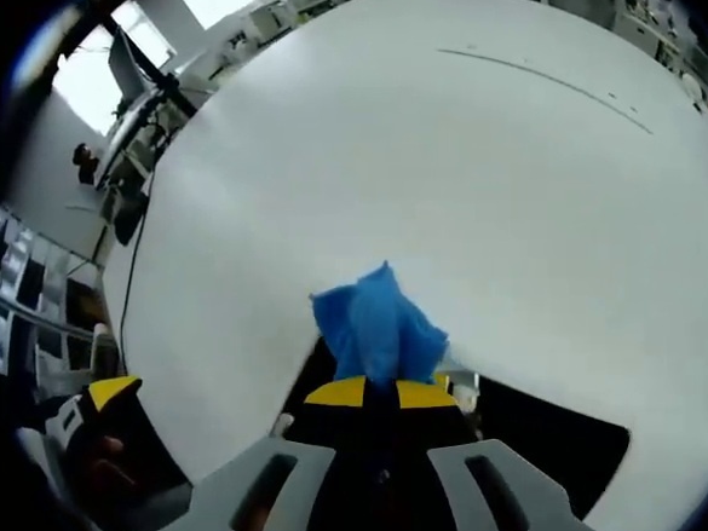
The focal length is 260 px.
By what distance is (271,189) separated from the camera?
0.219 metres

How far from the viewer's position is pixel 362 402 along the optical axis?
3.29 inches

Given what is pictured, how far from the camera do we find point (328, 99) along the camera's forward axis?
0.247 m

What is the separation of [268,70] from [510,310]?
0.520 meters

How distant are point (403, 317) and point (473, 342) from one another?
4.9cm

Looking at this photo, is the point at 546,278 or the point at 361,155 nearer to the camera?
the point at 546,278

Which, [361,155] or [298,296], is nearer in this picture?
[298,296]

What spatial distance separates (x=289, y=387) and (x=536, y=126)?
11.36 inches

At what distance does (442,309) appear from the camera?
0.141 m

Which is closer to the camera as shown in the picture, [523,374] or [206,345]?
[523,374]

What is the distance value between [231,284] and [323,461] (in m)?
0.177

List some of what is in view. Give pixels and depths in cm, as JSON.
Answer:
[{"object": "blue cloth", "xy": [376, 324], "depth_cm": 11.7}]

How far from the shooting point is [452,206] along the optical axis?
16.0 centimetres

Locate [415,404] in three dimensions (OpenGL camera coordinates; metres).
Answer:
(0.022, -0.051, -0.082)

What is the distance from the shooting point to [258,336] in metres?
0.174

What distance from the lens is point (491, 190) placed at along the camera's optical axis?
15.4 cm

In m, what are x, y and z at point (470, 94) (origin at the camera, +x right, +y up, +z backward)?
(0.111, 0.168, -0.191)

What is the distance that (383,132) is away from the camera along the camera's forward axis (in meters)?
0.202
